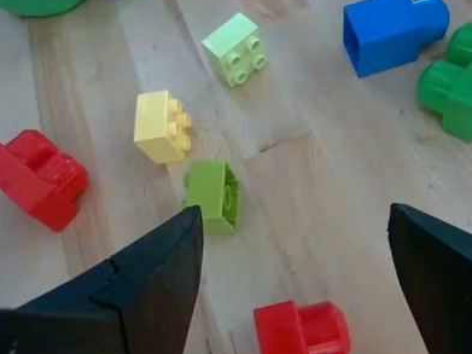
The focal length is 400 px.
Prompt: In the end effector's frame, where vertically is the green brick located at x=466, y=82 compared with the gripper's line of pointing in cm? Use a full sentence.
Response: In the eye-in-hand camera, the up/down gap between the gripper's aim and the green brick located at x=466, y=82 is 2 centimetres up.

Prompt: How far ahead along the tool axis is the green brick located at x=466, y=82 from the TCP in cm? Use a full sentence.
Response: Along the tool axis, the green brick located at x=466, y=82 sits beyond the tool tip by 10 centimetres.

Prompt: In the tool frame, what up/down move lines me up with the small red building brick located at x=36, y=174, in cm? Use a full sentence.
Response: The up/down offset of the small red building brick located at x=36, y=174 from the tool axis, in the gripper's own frame, is 3 centimetres down.

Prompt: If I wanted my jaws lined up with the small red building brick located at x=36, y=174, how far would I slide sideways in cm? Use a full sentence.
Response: The side-to-side move that centers the gripper on the small red building brick located at x=36, y=174 is 14 centimetres left.

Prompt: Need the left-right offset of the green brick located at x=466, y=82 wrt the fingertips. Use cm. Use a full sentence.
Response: Taken left-right from the claw, the green brick located at x=466, y=82 is located 9 centimetres right.

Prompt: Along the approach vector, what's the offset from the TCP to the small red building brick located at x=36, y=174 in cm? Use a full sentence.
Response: The approach-axis offset between the TCP and the small red building brick located at x=36, y=174 is 11 centimetres.

